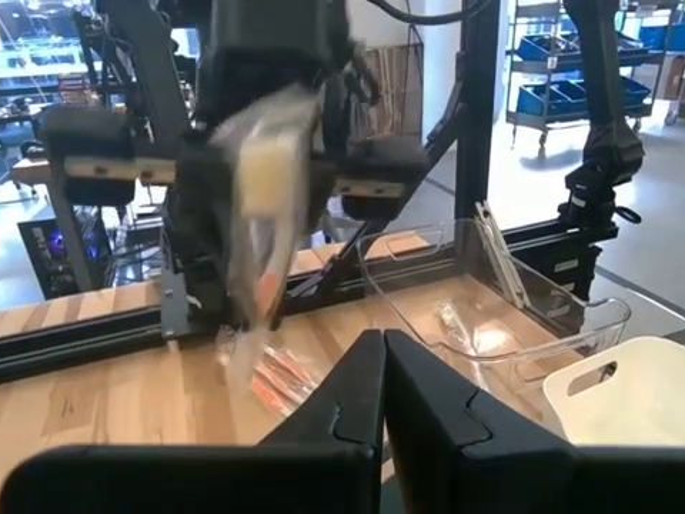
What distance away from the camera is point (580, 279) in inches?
28.89

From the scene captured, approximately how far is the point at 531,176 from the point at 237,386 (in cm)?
358.8

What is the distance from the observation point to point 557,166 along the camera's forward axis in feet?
12.453

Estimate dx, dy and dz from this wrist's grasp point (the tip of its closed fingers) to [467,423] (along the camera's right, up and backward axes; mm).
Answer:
(6, -3, 46)

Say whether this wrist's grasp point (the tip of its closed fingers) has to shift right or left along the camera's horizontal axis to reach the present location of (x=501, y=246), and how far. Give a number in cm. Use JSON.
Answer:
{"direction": "right", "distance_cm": 19.9}

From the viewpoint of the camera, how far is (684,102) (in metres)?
4.780

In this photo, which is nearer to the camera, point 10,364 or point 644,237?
point 10,364

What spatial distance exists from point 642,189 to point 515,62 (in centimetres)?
176.7

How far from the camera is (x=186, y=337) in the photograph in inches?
21.73

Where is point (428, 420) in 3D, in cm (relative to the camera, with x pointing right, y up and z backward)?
(1.3, -2.5, -6.9)

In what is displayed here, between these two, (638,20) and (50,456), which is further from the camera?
(638,20)

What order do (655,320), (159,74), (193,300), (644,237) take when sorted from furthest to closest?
1. (644,237)
2. (655,320)
3. (193,300)
4. (159,74)

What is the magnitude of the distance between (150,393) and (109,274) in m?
1.839

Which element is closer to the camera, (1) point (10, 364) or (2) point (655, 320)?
(1) point (10, 364)

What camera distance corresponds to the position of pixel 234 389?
18.79 inches

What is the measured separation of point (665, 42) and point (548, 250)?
5334 mm

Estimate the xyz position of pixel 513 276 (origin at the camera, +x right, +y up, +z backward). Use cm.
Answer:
(22.1, -2.5, -59.7)

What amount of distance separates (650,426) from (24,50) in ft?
13.861

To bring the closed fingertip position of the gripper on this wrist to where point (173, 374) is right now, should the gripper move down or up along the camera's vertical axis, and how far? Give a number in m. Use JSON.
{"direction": "down", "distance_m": 0.109}

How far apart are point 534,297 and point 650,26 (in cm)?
542.1

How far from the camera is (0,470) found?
40.0cm

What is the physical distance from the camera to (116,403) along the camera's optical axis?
1.535 ft

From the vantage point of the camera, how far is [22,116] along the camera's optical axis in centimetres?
344.3

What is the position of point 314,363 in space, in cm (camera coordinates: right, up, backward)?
(-3.1, -11.7, -50.9)

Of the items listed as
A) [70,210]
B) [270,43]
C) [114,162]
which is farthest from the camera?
[70,210]

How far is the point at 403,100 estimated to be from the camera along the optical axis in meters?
4.614

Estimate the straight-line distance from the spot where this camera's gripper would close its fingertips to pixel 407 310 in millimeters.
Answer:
495
